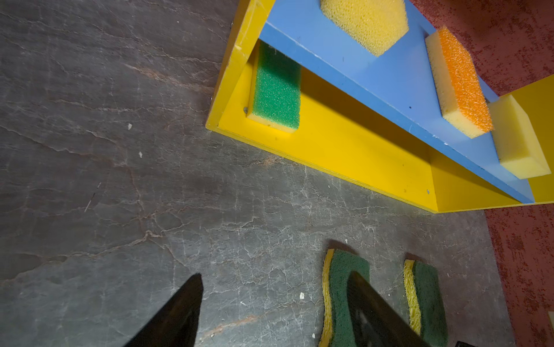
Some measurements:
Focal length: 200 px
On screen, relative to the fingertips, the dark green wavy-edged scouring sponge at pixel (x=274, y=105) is higher.
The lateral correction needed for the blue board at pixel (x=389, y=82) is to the right.
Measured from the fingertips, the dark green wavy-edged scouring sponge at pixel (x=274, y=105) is 20.3 cm away.
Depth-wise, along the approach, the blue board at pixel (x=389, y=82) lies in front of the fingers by 12.8 cm.
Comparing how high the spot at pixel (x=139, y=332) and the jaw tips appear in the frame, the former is lower.
